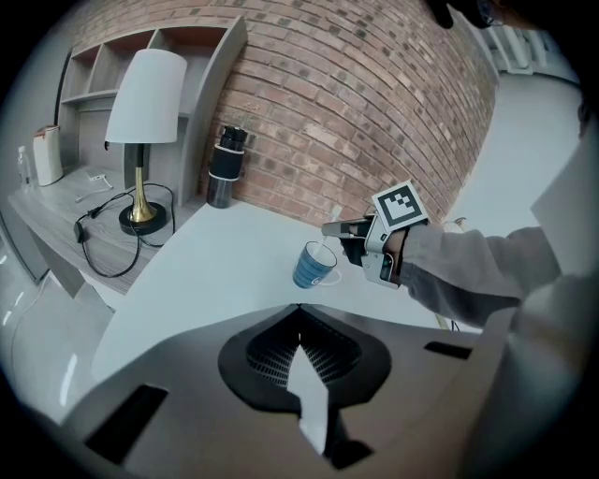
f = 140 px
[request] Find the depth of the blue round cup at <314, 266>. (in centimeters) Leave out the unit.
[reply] 26.8
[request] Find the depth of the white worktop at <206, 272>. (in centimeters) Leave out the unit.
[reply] 24.5
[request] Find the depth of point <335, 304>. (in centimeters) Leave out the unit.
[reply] 32.7
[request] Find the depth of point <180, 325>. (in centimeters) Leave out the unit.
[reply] 15.5
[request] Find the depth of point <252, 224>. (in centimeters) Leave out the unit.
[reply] 44.2
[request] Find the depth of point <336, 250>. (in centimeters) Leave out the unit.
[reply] 53.9
